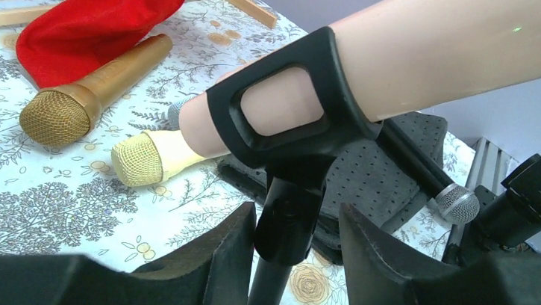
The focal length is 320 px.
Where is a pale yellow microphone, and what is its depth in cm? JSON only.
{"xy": [152, 155], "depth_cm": 27.0}
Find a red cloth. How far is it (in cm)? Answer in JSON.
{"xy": [90, 28], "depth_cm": 34.7}
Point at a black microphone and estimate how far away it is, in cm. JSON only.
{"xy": [455, 199], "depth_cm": 41.1}
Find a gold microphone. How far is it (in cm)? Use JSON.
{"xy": [60, 116], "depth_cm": 26.1}
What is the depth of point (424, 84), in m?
0.082
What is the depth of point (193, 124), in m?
0.109
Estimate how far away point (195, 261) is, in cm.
7.8
